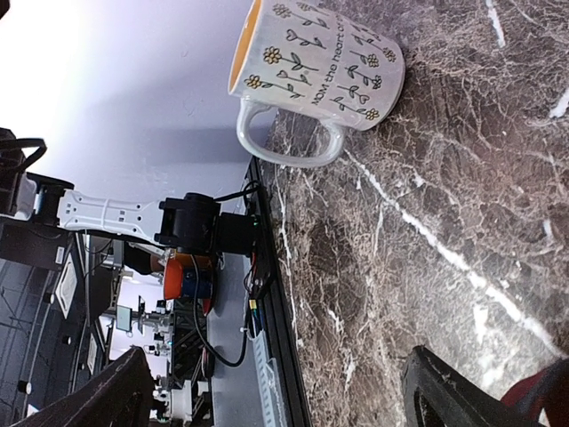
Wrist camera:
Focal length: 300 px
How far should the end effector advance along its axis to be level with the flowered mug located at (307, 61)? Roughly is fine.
I'd say 14 centimetres.
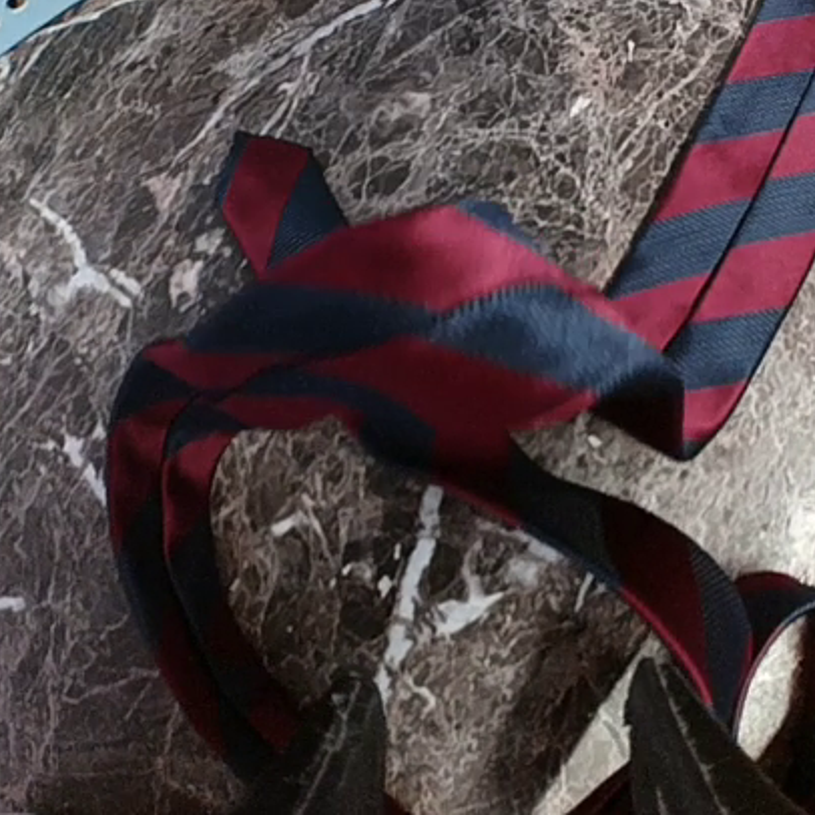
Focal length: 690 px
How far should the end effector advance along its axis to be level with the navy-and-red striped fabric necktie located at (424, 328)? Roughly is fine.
I'd say 3 centimetres.
